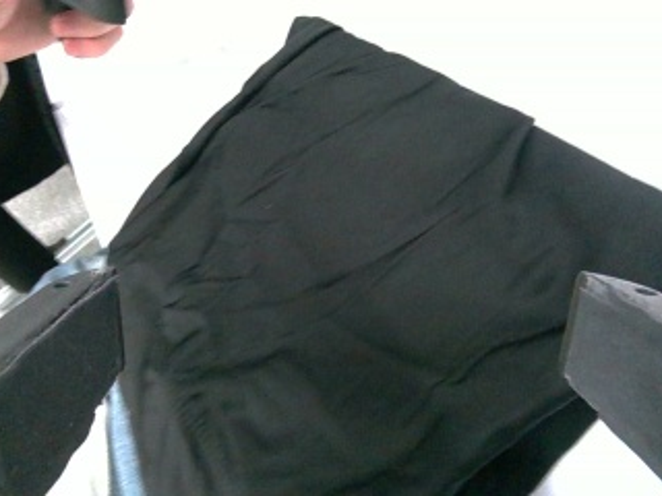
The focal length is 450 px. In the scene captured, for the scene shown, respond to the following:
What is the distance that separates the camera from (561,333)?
0.14 metres

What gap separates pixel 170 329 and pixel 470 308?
12.8cm

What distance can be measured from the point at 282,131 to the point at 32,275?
1.376ft

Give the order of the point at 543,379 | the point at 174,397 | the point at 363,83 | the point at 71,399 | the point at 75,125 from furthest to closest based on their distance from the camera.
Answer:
1. the point at 75,125
2. the point at 363,83
3. the point at 174,397
4. the point at 543,379
5. the point at 71,399

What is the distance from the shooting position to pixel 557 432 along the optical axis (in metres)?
0.13

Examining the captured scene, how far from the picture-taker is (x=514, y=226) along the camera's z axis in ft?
0.54

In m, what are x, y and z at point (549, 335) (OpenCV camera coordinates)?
(0.066, 0.027, 0.142)

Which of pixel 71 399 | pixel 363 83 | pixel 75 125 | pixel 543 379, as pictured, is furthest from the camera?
pixel 75 125

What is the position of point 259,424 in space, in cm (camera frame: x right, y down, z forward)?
(-2.6, 6.4, 16.1)

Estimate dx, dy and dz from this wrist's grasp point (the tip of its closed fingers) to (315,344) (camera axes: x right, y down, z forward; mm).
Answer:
(-6, 29, 56)

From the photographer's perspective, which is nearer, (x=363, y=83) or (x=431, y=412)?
(x=431, y=412)

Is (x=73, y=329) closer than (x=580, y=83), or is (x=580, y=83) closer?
(x=73, y=329)

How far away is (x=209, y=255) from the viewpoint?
0.21 meters

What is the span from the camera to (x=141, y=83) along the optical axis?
323 mm

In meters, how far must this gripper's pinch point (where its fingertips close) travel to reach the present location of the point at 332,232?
0.08

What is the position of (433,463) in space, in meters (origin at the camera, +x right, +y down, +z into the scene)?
(0.030, 0.065, 0.137)

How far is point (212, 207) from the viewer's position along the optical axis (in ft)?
0.72

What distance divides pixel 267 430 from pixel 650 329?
125 millimetres

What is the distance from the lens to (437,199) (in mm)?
179

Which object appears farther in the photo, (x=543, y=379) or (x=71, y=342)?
(x=543, y=379)

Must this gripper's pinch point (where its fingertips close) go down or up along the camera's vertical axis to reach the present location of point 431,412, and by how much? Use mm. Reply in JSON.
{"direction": "down", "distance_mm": 45}

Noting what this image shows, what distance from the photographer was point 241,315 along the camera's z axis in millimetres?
187

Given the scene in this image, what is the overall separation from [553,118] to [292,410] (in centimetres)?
15.1

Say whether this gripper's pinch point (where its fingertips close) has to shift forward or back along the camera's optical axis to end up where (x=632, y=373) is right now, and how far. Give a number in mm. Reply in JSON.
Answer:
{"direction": "back", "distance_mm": 40}

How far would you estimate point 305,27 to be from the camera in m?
0.24

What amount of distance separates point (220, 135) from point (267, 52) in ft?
0.27

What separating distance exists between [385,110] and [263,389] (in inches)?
5.27
